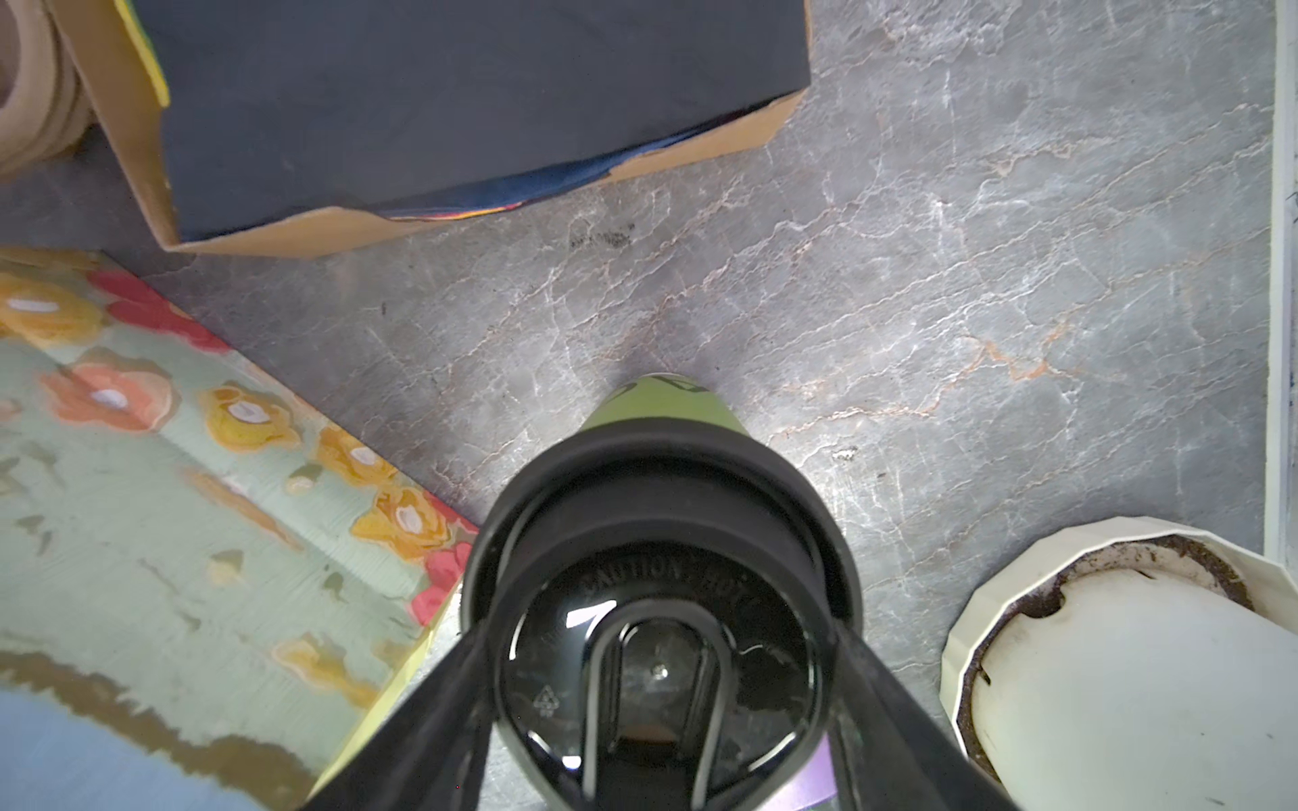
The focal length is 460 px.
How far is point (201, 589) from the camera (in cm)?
13.3
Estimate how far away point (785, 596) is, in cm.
8.1
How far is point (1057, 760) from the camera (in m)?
0.184
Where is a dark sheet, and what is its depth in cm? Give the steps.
Pixel: (340, 103)
Endpoints: (163, 119), (712, 119)
Size in the image = 712 - 163 = 549 px
Physical size ≈ 16.8 cm
Depth = focal length × physical size / size in the image = 460 × 16.8 / 549 = 14.1 cm
